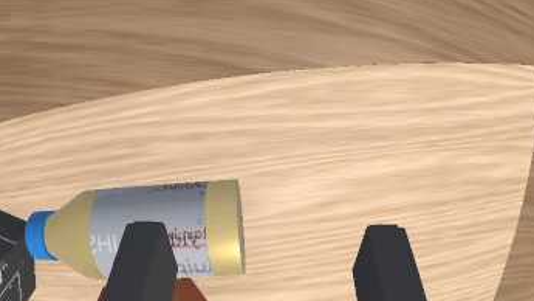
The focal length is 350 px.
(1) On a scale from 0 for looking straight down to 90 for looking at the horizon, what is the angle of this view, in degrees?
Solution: About 20 deg.
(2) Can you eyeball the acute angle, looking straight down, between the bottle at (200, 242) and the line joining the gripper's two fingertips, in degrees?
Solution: About 4 deg.
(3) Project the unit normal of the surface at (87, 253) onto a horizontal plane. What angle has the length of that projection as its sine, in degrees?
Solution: About 9 deg.
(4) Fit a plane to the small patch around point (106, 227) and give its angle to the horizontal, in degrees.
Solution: About 39 deg.
